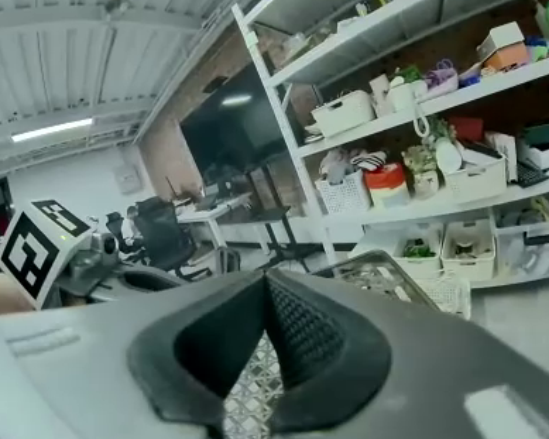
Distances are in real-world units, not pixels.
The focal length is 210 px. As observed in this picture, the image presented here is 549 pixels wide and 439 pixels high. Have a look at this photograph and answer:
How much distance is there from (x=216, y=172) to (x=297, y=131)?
0.986 meters

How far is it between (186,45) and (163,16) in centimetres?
63.5

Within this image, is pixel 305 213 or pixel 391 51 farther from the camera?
pixel 305 213

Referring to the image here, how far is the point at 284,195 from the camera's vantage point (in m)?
2.170

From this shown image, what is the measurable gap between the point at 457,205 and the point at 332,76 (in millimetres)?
1152

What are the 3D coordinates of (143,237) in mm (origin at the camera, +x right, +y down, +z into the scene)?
(-1473, 265, 2223)

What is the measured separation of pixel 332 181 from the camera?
40.45 inches

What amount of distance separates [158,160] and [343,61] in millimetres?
3909

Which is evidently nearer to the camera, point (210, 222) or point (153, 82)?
point (210, 222)

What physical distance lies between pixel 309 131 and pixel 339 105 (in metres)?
0.237

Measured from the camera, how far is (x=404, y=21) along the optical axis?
640mm

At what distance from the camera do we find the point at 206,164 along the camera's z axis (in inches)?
74.88

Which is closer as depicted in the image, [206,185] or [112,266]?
[112,266]

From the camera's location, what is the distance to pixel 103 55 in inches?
59.52

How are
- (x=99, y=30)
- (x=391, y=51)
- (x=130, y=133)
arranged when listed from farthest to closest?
(x=130, y=133) > (x=99, y=30) > (x=391, y=51)

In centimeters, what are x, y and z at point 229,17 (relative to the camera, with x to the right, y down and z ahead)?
(-43.5, -191.4, 142.9)

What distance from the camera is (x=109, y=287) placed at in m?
0.165

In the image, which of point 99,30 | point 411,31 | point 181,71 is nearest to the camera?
point 411,31

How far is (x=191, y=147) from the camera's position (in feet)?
6.262

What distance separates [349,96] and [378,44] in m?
0.536

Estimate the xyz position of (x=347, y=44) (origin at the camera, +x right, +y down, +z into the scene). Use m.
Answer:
(0.355, -0.778, 0.733)

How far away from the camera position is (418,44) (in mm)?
876

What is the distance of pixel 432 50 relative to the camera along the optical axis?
0.851 metres
